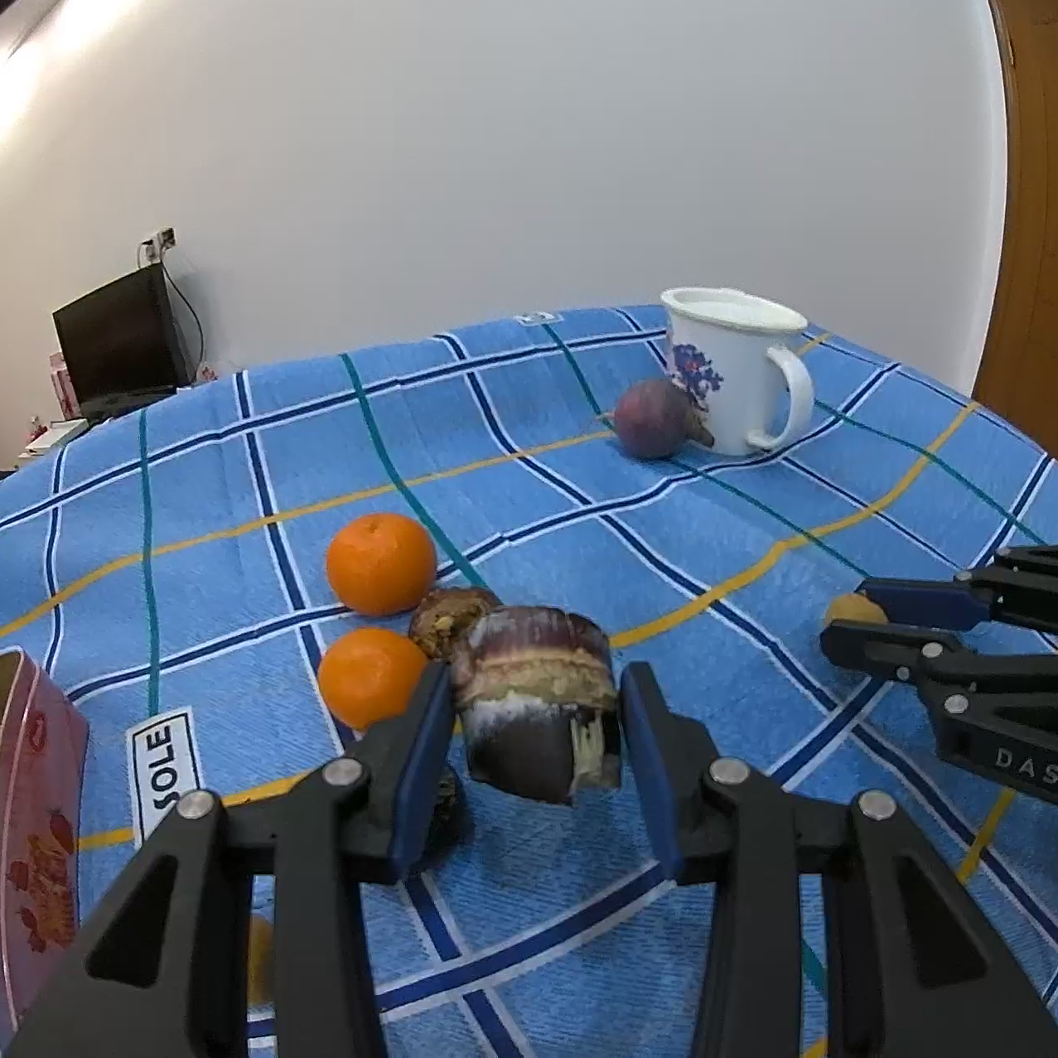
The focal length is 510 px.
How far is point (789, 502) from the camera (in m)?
0.262
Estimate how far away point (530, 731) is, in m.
0.100
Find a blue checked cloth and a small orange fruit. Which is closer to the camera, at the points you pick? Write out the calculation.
Blue checked cloth: at (549, 936), depth ≈ 10.6 cm
Small orange fruit: at (379, 558), depth ≈ 19.3 cm
Compare the depths: 10.6 < 19.3
Closer to the camera: blue checked cloth
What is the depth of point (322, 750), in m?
0.152
